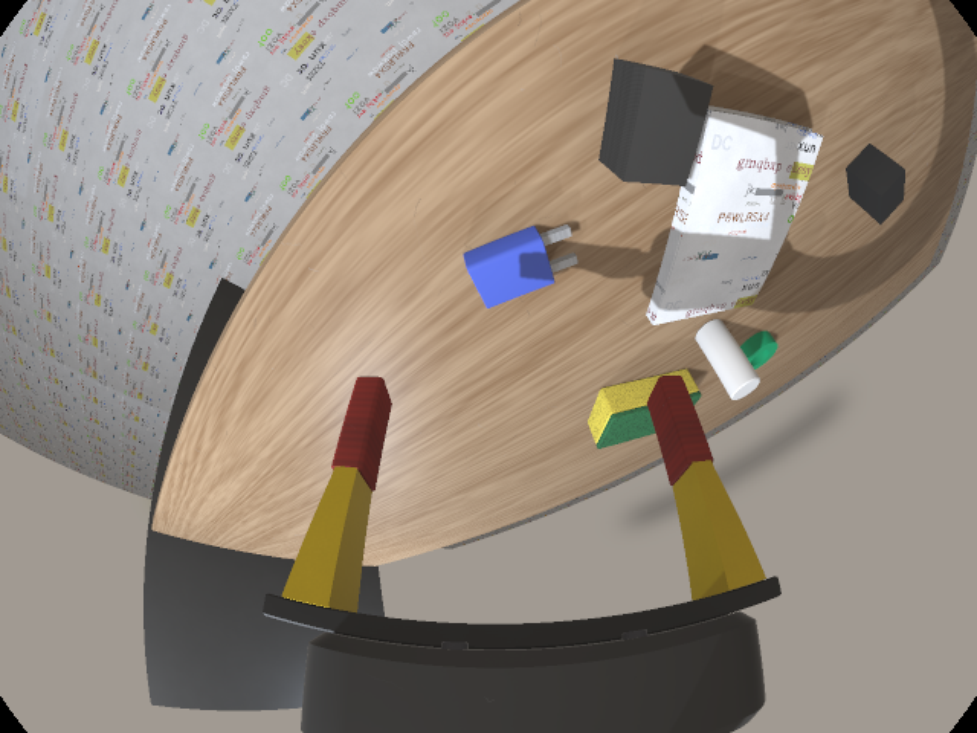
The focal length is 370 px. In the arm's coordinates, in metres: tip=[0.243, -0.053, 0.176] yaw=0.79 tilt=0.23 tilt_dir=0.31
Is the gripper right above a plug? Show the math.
Plug: at (516, 264)
Spot straight below the gripper: (468, 217)
Offset right in the picture ≈ 0.023 m
Offset up in the picture ≈ -0.023 m
Picture right, in the arm's axes = (cos(yaw), sin(yaw)) = (cos(0.79), sin(0.79)) = (0.704, 0.710)
Picture up, in the arm's axes = (-sin(yaw), cos(yaw)) = (-0.710, 0.704)
Move = offset right · picture right + offset up · picture up = 0.023 · (0.704, 0.710) + (-0.023) · (-0.710, 0.704) = (0.033, 0.000) m
New position = tip + move = (0.243, -0.053) + (0.033, 0.000) = (0.276, -0.053) m
Length of the move = √(0.033² + 0.000²) = 0.033 m
Lined up (within 0.02 m)? 0.033 ≥ 0.02, so no
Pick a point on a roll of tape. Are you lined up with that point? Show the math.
Roll of tape: at (757, 345)
Spot straight below the gripper: (468, 217)
Offset right in the picture ≈ 0.327 m
Offset up in the picture ≈ -0.165 m
Picture right, in the arm's axes = (cos(yaw), sin(yaw)) = (cos(0.79), sin(0.79)) = (0.704, 0.710)
Picture up, in the arm's axes = (-sin(yaw), cos(yaw)) = (-0.710, 0.704)
Move = offset right · picture right + offset up · picture up = 0.327 · (0.704, 0.710) + (-0.165) · (-0.710, 0.704) = (0.347, 0.116) m
New position = tip + move = (0.243, -0.053) + (0.347, 0.116) = (0.590, 0.063) m
Length of the move = √(0.347² + 0.116²) = 0.366 m
Lined up (within 0.02 m)? 0.366 ≥ 0.02, so no
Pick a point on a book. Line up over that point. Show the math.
Book: at (731, 213)
Spot straight below the gripper: (468, 217)
Offset right in the picture ≈ 0.178 m
Offset up in the picture ≈ 0.006 m
Picture right, in the arm's axes = (cos(yaw), sin(yaw)) = (cos(0.79), sin(0.79)) = (0.704, 0.710)
Picture up, in the arm's axes = (-sin(yaw), cos(yaw)) = (-0.710, 0.704)
Move = offset right · picture right + offset up · picture up = 0.178 · (0.704, 0.710) + 0.006 · (-0.710, 0.704) = (0.121, 0.131) m
New position = tip + move = (0.243, -0.053) + (0.121, 0.131) = (0.364, 0.078) m
Length of the move = √(0.121² + 0.131²) = 0.178 m
Lined up before moving (within 0.02 m)? 0.178 ≥ 0.02, so no
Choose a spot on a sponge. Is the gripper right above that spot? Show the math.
Sponge: at (629, 410)
Spot straight below the gripper: (468, 217)
Offset right in the picture ≈ 0.145 m
Offset up in the picture ≈ -0.204 m
Picture right, in the arm's axes = (cos(yaw), sin(yaw)) = (cos(0.79), sin(0.79)) = (0.704, 0.710)
Picture up, in the arm's axes = (-sin(yaw), cos(yaw)) = (-0.710, 0.704)
Move = offset right · picture right + offset up · picture up = 0.145 · (0.704, 0.710) + (-0.204) · (-0.710, 0.704) = (0.247, -0.041) m
New position = tip + move = (0.243, -0.053) + (0.247, -0.041) = (0.490, -0.094) m
Length of the move = √(0.247² + (-0.041)²) = 0.250 m
Lined up (within 0.02 m)? 0.250 ≥ 0.02, so no
